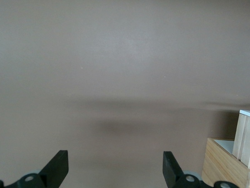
1. From this vantage point, how far off is pixel column 73, row 130? I need it in inches. Leave out the unit.
22.2
2. From this vantage point, how far off is the drawer at column 247, row 137? I need it in inches. Leave out the unit.
15.9
3. From this vantage point, how far off is pixel column 174, row 74? I need it in inches. Leave out the unit.
20.8
4. From this vantage point, how far off is pixel column 27, row 105? I need it in inches. Leave out the unit.
21.7
5. From this vantage point, how far off is pixel column 158, row 157? I need it in inches. Leave out the unit.
22.8
